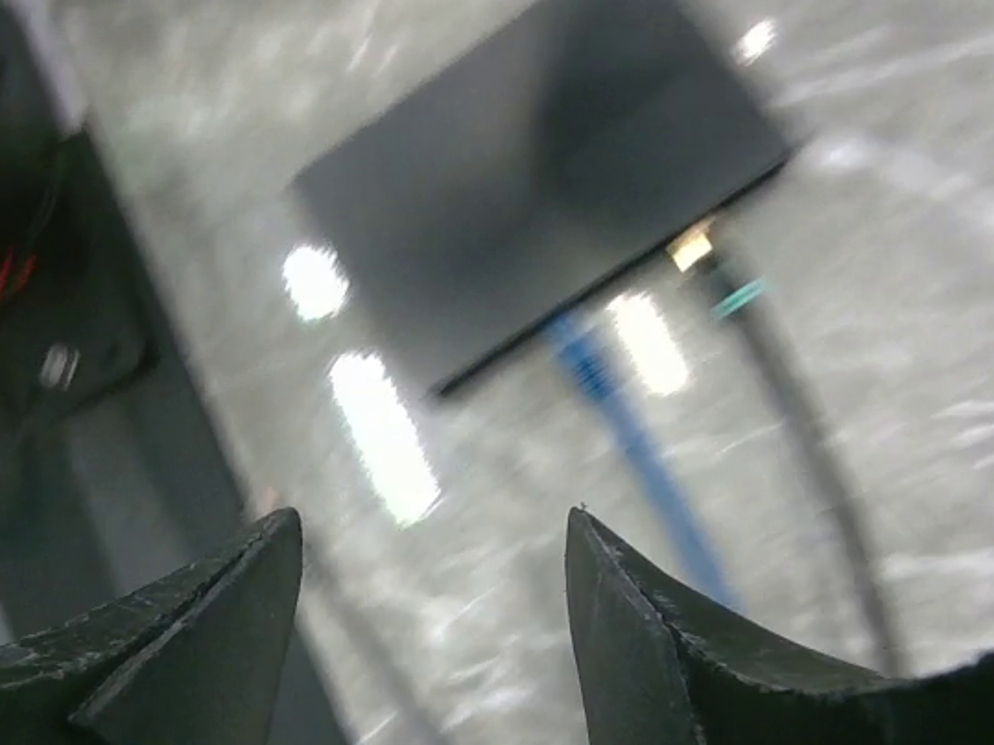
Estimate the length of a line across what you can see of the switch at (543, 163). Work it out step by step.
Actual size ≈ 15.4 cm
Endpoints: (354, 292), (716, 47)
Size in pixels = √((716 − 354)² + (292 − 47)²) = 437 px
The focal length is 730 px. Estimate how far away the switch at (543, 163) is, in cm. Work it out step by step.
Depth = focal length × actual size / size in pixels = 730 × 15.4 / 437 = 25.7 cm
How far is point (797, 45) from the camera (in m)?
0.27
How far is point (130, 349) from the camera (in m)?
0.30
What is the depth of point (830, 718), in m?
0.04
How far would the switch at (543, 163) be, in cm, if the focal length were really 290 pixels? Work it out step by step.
Depth = focal length × actual size / size in pixels = 290 × 15.4 / 437 = 10.2 cm
